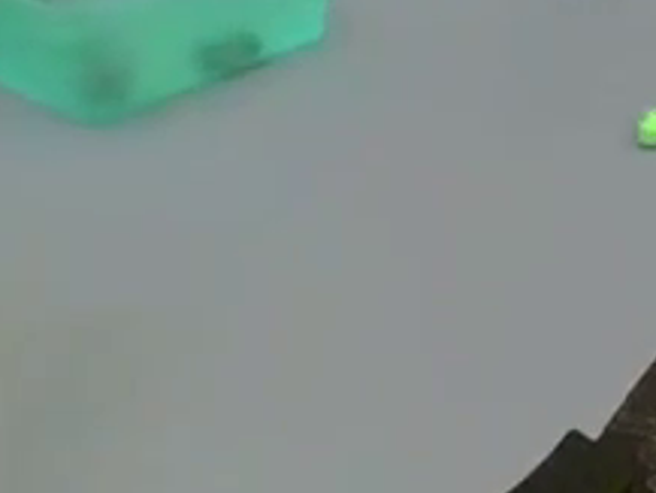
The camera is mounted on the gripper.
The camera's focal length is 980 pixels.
point (584, 46) distance to camera (cm) = 58.4
foreground pick, point (597, 316) vs point (506, 22) = point (597, 316)
3D distance between point (506, 22) and point (584, 46) (cm) = 6.4
depth to point (388, 322) (cm) = 37.9
point (485, 325) camera range (cm) = 36.9
